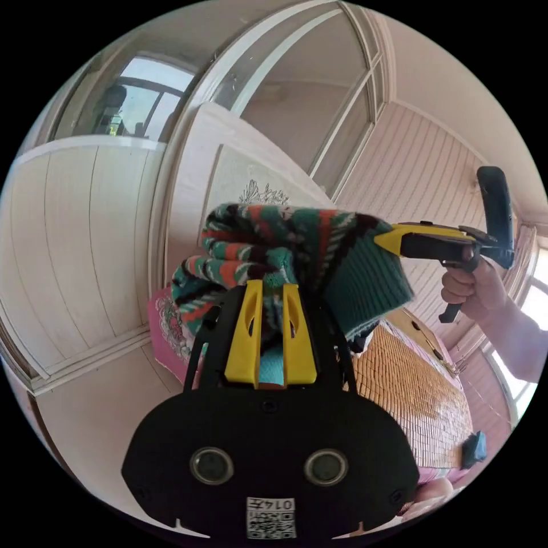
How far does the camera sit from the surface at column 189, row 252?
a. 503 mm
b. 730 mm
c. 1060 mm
b. 730 mm

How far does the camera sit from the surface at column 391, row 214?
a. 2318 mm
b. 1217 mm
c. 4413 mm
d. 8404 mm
a. 2318 mm

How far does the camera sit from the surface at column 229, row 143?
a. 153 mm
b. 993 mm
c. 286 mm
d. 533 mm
d. 533 mm

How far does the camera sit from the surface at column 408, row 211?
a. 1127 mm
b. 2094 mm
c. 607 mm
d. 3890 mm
b. 2094 mm

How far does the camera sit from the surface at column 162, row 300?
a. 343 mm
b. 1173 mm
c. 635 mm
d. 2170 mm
c. 635 mm

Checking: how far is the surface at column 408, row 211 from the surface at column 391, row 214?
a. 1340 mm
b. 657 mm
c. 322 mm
c. 322 mm

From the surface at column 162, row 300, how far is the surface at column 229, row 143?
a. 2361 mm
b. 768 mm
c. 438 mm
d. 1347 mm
b. 768 mm

